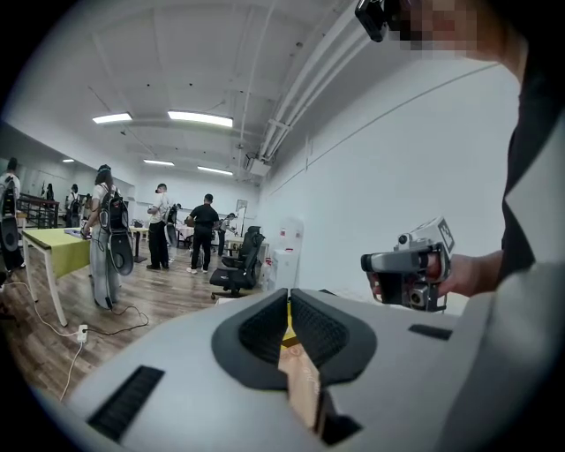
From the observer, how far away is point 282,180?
117.06 inches

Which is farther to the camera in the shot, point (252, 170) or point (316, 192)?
point (252, 170)

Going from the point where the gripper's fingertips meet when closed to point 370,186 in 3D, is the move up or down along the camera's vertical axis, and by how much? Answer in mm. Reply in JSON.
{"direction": "up", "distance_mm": 360}

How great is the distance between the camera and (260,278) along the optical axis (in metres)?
2.537

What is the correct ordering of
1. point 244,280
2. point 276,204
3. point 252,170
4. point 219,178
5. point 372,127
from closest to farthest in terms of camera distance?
point 372,127 < point 244,280 < point 276,204 < point 252,170 < point 219,178

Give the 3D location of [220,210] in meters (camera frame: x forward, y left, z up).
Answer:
(5.035, 2.563, 0.601)

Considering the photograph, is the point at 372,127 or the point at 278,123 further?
the point at 278,123

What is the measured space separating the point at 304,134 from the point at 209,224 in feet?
8.516

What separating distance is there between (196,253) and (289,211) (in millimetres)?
2078

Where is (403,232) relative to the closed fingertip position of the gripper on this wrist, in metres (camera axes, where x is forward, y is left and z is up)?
(0.552, -0.723, 0.009)

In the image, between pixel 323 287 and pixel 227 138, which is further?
pixel 227 138

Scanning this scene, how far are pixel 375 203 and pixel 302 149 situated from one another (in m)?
1.799

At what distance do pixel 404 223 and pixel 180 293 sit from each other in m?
2.685

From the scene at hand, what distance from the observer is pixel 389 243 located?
74.1 centimetres

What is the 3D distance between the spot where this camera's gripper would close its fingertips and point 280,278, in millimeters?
1710

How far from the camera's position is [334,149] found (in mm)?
1378

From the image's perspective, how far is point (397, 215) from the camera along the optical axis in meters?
0.708

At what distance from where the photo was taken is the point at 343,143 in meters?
1.222

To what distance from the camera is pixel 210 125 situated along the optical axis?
8.918ft

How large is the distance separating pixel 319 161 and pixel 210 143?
3.709 m

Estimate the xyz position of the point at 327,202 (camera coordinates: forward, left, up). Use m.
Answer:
(1.417, -0.481, 0.252)

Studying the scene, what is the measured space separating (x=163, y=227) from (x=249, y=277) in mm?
2260

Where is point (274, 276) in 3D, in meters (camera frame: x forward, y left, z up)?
(1.723, 0.124, -0.691)

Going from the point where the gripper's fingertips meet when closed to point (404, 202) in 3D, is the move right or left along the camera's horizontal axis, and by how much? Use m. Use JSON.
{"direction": "right", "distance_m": 0.750}

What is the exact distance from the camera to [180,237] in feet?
14.088

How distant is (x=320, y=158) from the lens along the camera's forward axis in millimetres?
1614

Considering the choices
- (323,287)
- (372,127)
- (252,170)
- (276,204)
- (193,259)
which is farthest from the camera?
(252,170)
